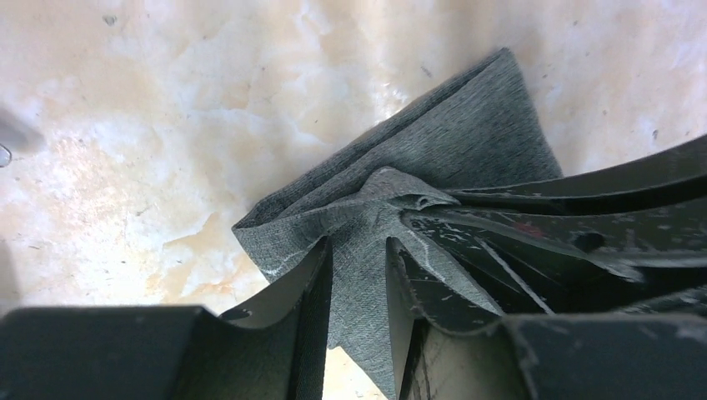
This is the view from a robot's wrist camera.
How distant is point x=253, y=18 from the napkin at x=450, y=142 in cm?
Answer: Looks like 10.0 centimeters.
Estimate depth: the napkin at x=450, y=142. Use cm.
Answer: 16.9 centimeters from the camera.
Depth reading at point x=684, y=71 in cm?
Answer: It's about 20.7 centimeters away.
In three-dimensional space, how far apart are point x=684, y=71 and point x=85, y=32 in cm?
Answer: 30.0 centimeters or so.
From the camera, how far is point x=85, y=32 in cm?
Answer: 13.2 centimeters.
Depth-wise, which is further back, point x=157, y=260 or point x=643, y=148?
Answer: Farther: point x=643, y=148
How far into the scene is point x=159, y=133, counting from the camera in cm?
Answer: I'd estimate 14.9 centimeters.
